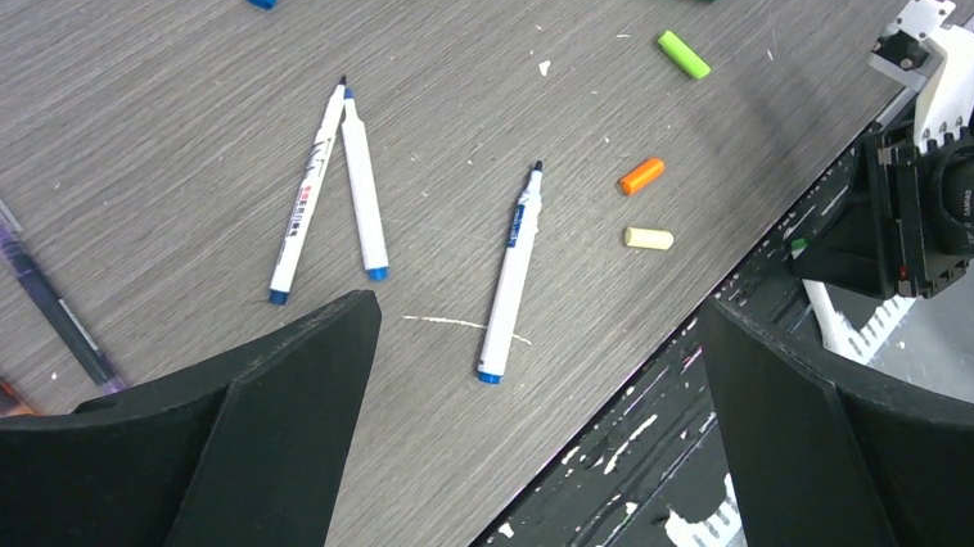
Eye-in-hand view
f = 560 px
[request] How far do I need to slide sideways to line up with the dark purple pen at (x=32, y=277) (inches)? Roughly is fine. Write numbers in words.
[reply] left by ten inches
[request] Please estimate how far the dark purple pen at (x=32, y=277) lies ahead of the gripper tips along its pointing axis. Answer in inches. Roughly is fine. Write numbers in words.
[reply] three inches
